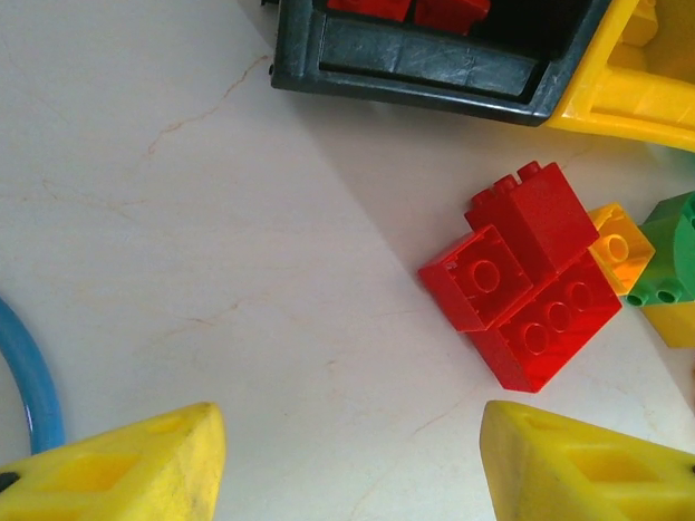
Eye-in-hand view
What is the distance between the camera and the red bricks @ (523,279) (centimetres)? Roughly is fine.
18

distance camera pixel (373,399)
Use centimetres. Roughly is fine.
17

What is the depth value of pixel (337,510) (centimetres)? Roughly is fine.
16

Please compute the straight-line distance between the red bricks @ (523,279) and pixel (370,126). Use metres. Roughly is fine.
0.09

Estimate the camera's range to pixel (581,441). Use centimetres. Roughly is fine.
7

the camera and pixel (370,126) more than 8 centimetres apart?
yes

